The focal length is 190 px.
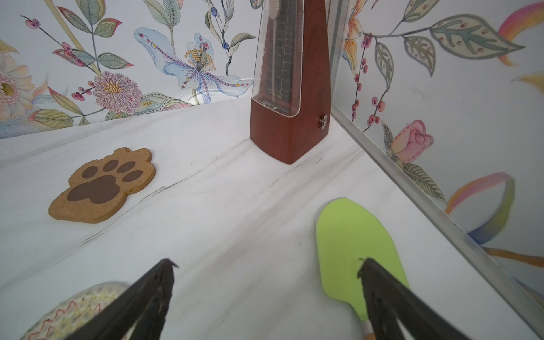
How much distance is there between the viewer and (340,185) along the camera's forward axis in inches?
9.33

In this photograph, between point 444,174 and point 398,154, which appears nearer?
point 444,174

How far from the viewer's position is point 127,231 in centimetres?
20.9

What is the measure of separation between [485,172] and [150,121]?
1.640ft

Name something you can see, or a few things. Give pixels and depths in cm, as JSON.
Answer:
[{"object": "green spatula", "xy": [353, 244], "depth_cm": 17.9}, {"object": "paw coaster", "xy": [102, 186], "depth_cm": 25.0}]

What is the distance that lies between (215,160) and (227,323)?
185mm

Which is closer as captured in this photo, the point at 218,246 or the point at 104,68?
the point at 218,246

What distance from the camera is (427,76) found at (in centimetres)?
24.8

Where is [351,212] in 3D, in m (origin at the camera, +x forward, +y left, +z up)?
(0.201, -0.092, -0.051)

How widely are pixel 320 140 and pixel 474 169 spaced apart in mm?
177

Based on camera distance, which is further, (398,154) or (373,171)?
(398,154)

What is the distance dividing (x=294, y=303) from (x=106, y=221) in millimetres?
221

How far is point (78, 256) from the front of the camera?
191mm

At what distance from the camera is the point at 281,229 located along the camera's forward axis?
0.201m

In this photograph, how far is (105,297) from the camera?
0.159m

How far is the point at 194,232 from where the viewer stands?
204 millimetres

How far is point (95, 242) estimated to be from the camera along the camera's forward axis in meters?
0.201

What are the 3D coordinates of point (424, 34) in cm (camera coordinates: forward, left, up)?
(24.3, -20.5, 15.1)
